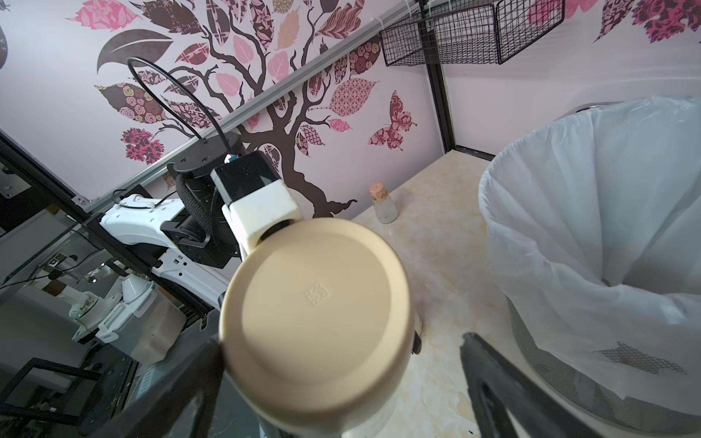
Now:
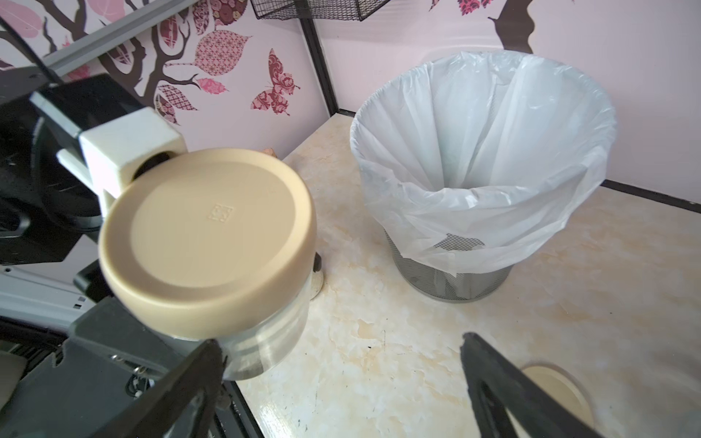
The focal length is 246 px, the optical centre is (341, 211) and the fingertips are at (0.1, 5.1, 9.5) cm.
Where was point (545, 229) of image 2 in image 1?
out of view
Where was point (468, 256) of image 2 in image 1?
[652, 381]
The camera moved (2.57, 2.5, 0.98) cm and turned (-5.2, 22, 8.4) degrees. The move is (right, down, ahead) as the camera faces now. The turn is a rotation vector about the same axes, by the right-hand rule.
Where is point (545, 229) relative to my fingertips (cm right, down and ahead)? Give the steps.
Match in image 1: out of view, so can't triangulate
Depth ≈ 24.0 cm
Right of the camera = (x - centre x) × depth / focal length = (545 - 341) × 24.0 / 246 = 19.9 cm
Down from the camera = (y - centre y) × depth / focal length = (229 - 211) × 24.0 / 246 = 1.8 cm
From the fingertips = (right, down, depth) - fingertips = (19.9, 1.8, 24.0) - (0.1, 5.1, 9.5) = (19.8, -3.3, 14.5) cm
Between the fingers? no
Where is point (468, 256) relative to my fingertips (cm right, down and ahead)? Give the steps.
Match in image 1: (652, 381)
Lens distortion: small, but non-square pixels can throw off triangulation
Depth ≈ 25.7 cm
Right of the camera ≈ 13.3 cm
Down from the camera ≈ 4.4 cm
From the fingertips = (right, down, depth) - fingertips = (13.3, 4.4, 25.7) - (0.1, 5.1, 9.5) = (13.2, -0.7, 16.2) cm
Between the fingers? no
